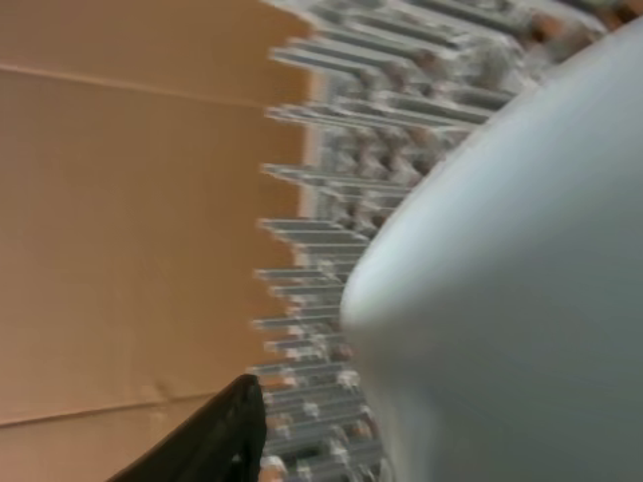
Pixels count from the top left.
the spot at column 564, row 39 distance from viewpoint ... 21 centimetres.
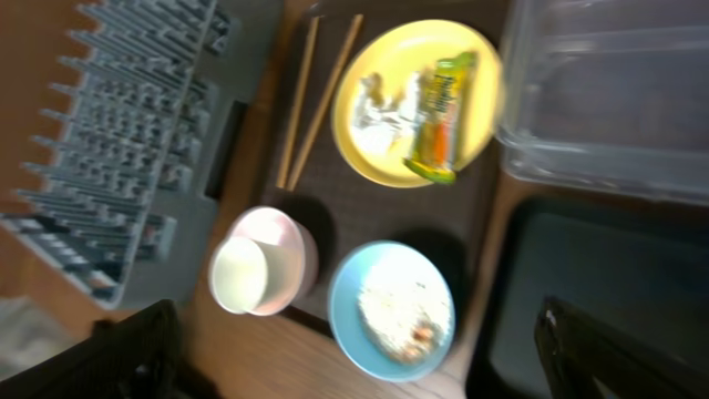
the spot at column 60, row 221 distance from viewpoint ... 68 centimetres.
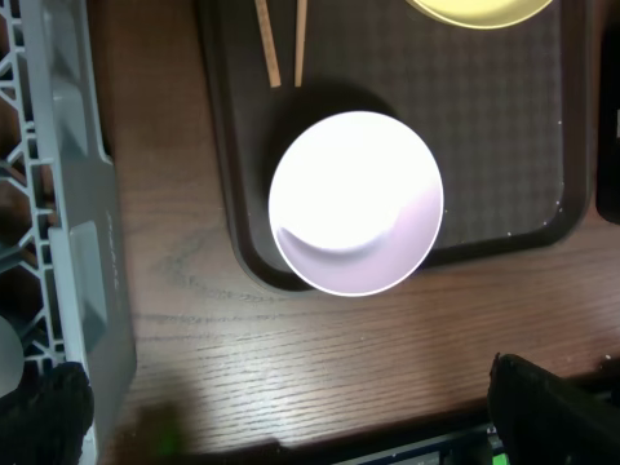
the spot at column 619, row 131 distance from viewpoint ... 36 centimetres.
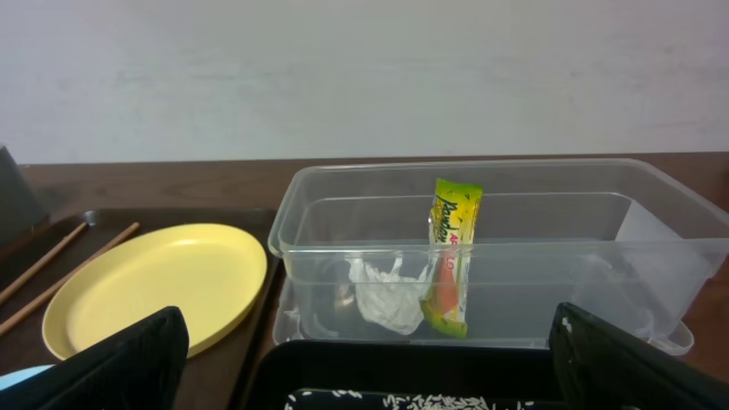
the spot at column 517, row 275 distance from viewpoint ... 24 centimetres.
